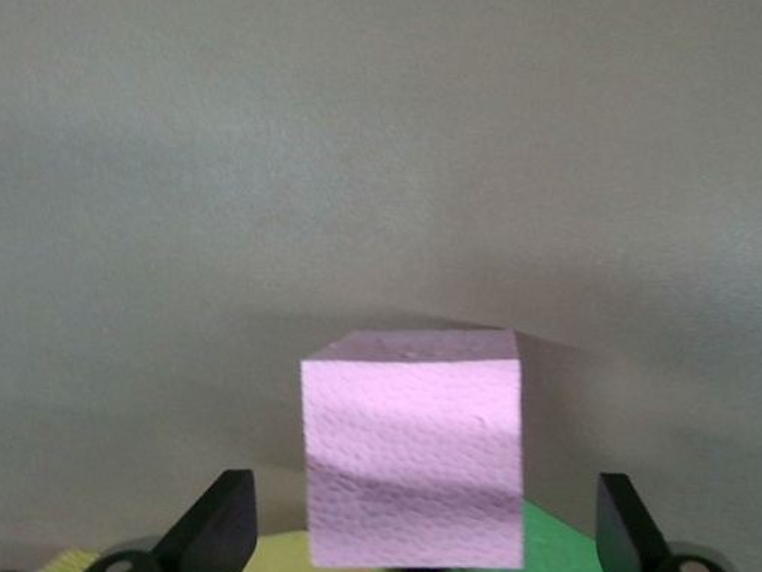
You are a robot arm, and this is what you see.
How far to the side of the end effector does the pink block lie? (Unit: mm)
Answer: Just about 3 mm left.
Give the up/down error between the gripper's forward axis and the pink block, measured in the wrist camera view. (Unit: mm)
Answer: 28 mm up.
